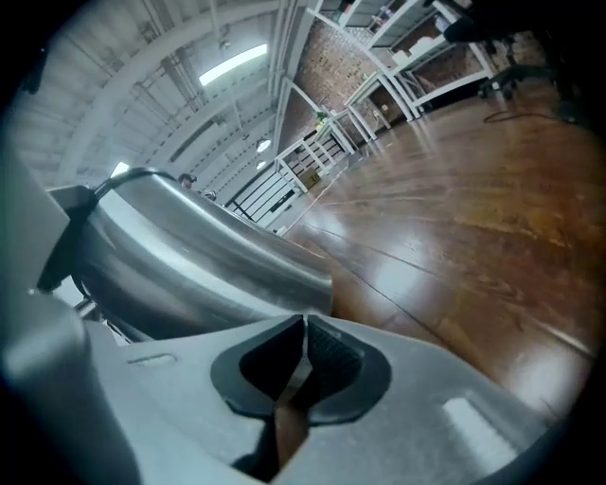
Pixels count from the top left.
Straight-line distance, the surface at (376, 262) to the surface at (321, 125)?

297.3 centimetres

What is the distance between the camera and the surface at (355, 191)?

61.4 centimetres

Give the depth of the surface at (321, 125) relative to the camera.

220.0 centimetres

